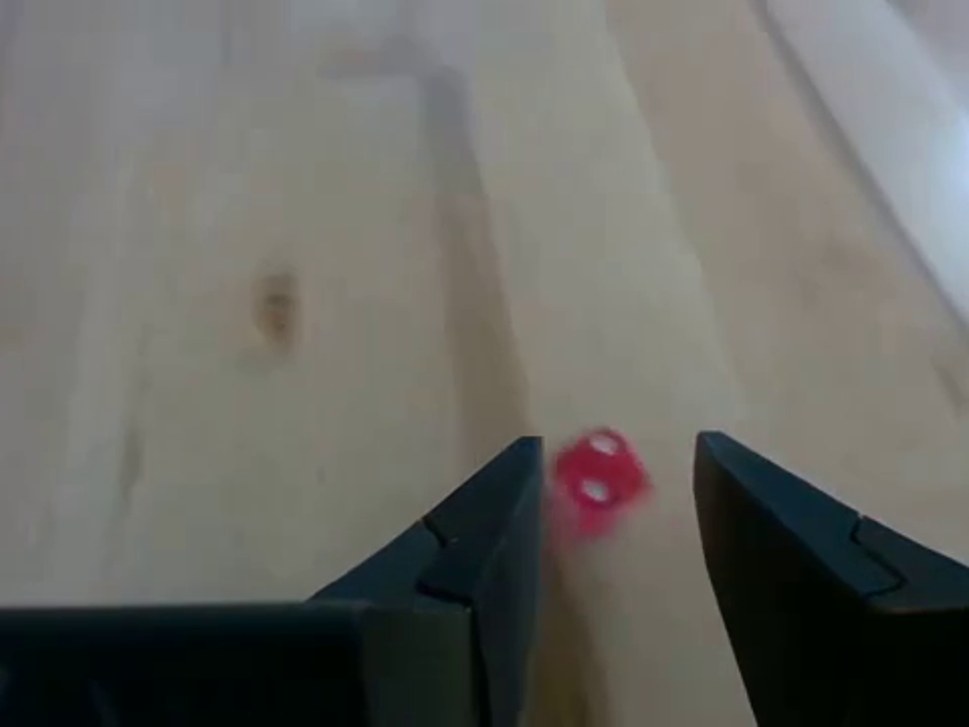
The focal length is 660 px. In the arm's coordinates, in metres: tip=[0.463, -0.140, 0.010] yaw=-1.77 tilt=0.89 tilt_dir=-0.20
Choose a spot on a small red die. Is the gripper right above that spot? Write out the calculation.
Small red die: at (598, 481)
Where the gripper would land: (627, 496)
Gap right in the picture ~ -0.005 m
Gap up in the picture ~ 0.002 m
Picture right, in the arm's axes = (cos(yaw), sin(yaw)) = (cos(-1.77), sin(-1.77)) = (-0.198, -0.980)
Picture up, in the arm's axes = (-sin(yaw), cos(yaw)) = (0.980, -0.198)
Move = gap right * picture right + gap up * picture up = -0.005 * (-0.198, -0.980) + 0.002 * (0.980, -0.198) = (0.003, 0.005) m
New position = tip + move = (0.463, -0.140) + (0.003, 0.005) = (0.466, -0.135) m
Distance to move = sqrt(0.003**2 + 0.005**2) = 0.006 m
Lined up (within 0.02 m)? 0.006 < 0.02, so yes
